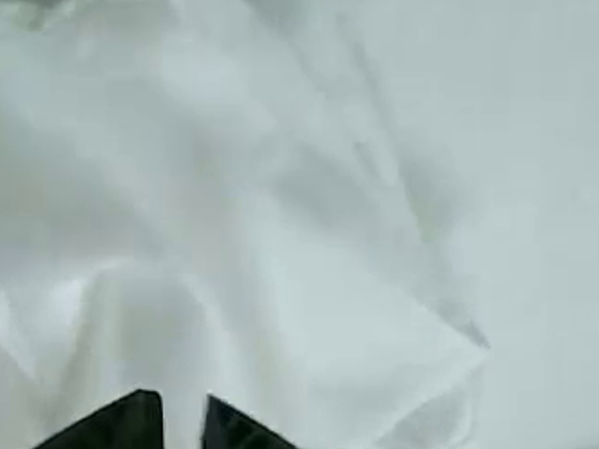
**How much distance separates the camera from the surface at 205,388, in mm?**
~196 mm

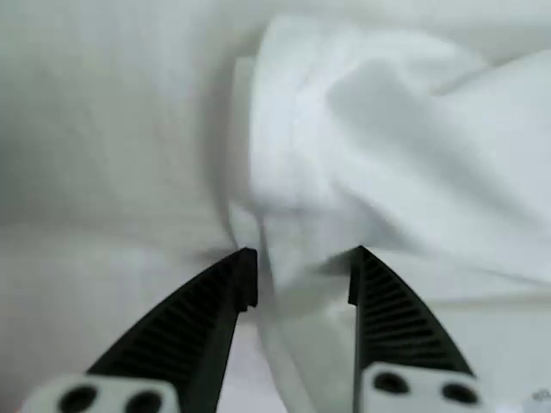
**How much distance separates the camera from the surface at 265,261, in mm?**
~147 mm

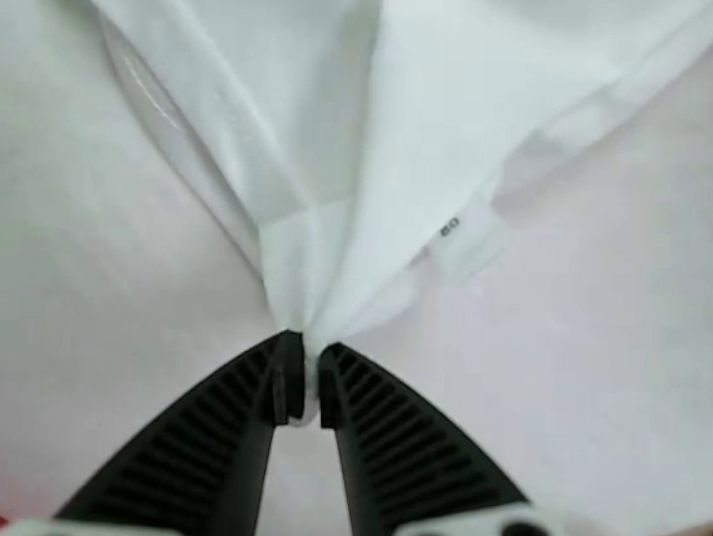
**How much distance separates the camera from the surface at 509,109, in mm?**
~150 mm

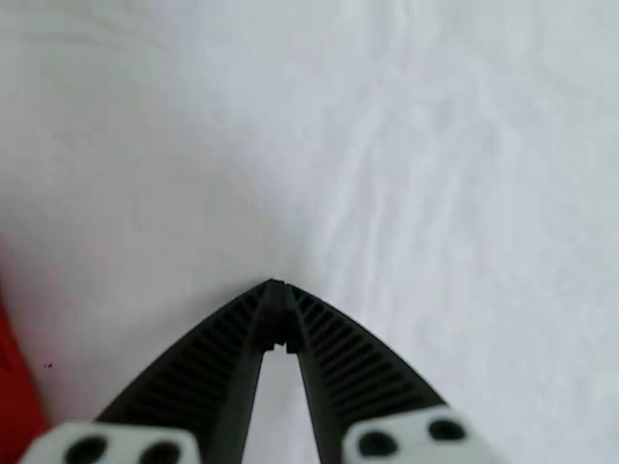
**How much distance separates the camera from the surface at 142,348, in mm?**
~146 mm

